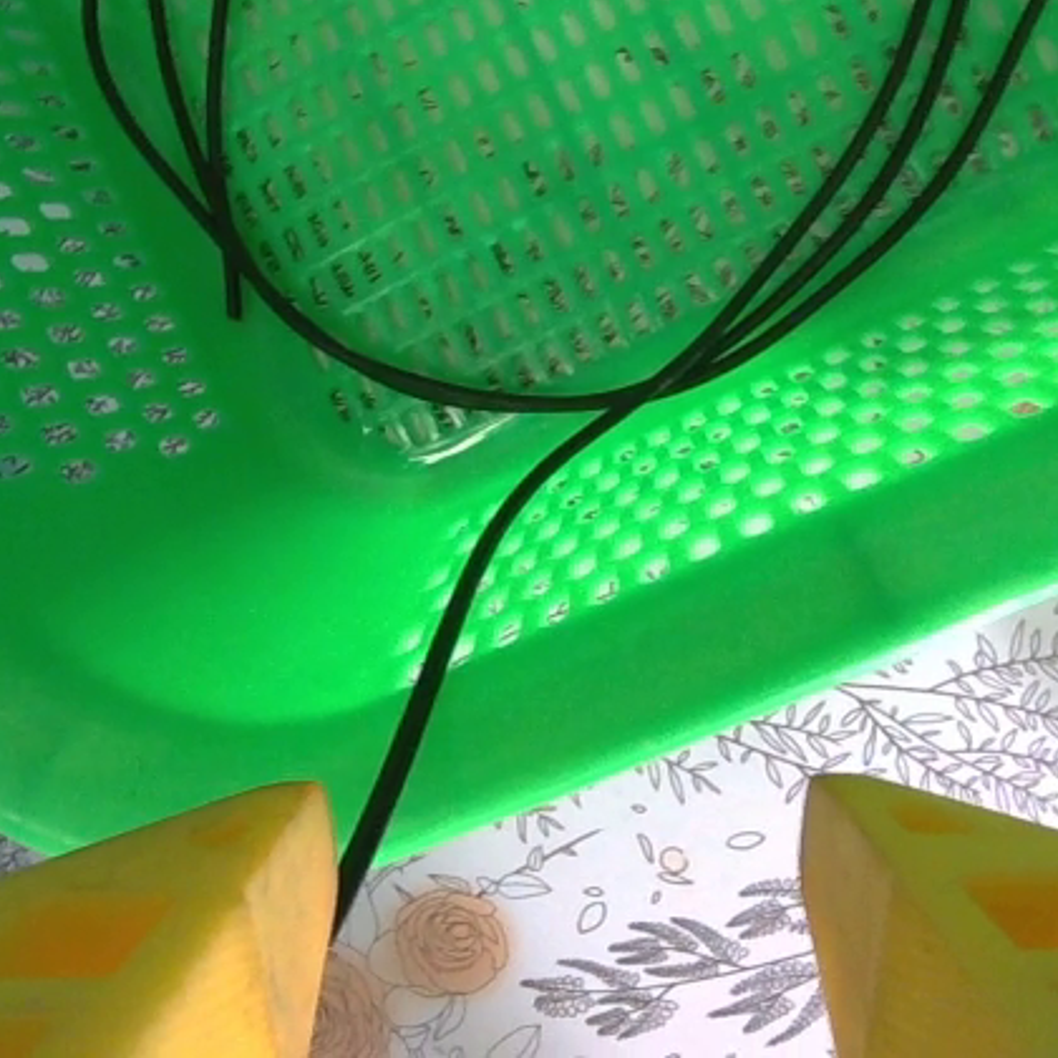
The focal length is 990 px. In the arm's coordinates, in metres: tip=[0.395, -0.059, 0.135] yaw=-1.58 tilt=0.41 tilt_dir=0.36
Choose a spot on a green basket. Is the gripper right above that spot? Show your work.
Green basket: pixel (114, 552)
Going straight down, the gripper lands at: (594, 750)
Gap right in the picture ≈ -0.084 m
Gap up in the picture ≈ 0.017 m
Picture right, in the arm's axes = (cos(yaw), sin(yaw)) = (cos(-1.58), sin(-1.58)) = (-0.009, -1.000)
Picture up, in the arm's axes = (-sin(yaw), cos(yaw)) = (1.000, -0.009)
Move = gap right × picture right + gap up × picture up = -0.084 × (-0.009, -1.000) + 0.017 × (1.000, -0.009) = (0.018, 0.084) m
New position = tip + move = (0.395, -0.059) + (0.018, 0.084) = (0.413, 0.025) m
Distance to move = √(0.018² + 0.084²) = 0.086 m
Lined up (within 0.02 m)? 0.086 ≥ 0.02, so no
